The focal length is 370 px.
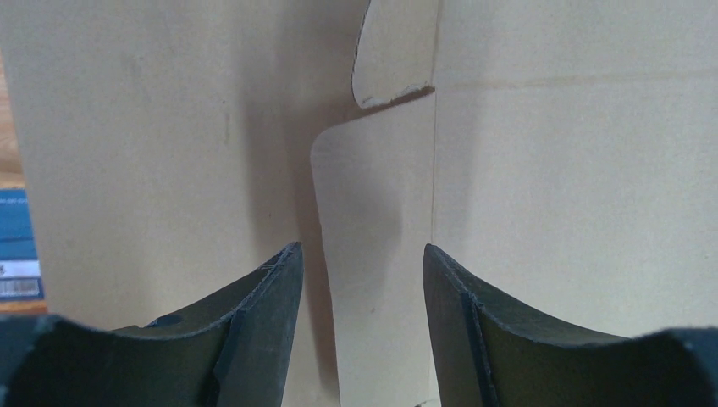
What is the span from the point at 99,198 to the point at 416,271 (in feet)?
0.501

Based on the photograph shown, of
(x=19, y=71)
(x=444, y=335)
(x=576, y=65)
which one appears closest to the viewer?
(x=444, y=335)

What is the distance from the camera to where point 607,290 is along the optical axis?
0.712ft

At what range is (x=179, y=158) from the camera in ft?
0.545

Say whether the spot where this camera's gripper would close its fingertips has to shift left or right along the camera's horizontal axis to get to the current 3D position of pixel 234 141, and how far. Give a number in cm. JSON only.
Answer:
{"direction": "left", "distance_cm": 5.9}

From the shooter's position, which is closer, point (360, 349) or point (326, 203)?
point (326, 203)

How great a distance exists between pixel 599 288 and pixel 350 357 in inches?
5.99

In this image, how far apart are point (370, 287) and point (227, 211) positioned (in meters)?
0.079

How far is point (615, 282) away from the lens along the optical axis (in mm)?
216

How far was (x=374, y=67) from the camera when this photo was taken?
0.507 feet

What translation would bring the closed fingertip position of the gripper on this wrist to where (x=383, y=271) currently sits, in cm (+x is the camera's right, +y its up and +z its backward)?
(1.1, -1.5, -3.6)

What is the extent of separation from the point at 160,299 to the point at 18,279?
0.083 metres

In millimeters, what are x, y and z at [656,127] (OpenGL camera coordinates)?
(153, 42, -190)

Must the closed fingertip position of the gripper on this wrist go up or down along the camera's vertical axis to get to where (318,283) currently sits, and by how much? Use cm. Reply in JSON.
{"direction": "down", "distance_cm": 2.2}

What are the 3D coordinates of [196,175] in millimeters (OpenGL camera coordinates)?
(-78, 14, -169)

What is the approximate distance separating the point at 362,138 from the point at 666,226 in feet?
0.613

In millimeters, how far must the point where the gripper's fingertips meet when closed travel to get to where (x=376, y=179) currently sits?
39

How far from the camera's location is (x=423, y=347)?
20.3 centimetres

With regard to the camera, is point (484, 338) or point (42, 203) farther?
point (42, 203)

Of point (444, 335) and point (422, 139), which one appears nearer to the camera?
point (444, 335)

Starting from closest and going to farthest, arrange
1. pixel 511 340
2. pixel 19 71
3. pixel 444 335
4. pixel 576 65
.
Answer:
pixel 511 340 < pixel 444 335 < pixel 19 71 < pixel 576 65

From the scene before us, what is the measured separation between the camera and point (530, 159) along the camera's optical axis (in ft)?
0.608

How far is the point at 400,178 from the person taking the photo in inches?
6.89

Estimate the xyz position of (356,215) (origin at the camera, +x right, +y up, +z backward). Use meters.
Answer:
(-0.005, -0.004, -0.175)

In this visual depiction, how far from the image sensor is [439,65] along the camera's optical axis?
0.543ft

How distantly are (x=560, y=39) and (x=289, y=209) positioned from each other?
152 millimetres

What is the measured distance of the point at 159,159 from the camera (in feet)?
0.540
